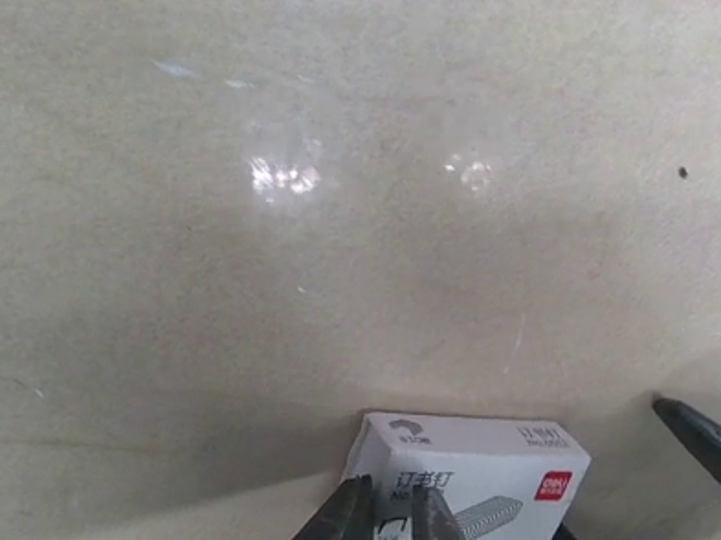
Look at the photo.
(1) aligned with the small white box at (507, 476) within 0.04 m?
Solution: yes
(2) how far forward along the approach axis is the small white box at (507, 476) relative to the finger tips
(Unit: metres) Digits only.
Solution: 0.010
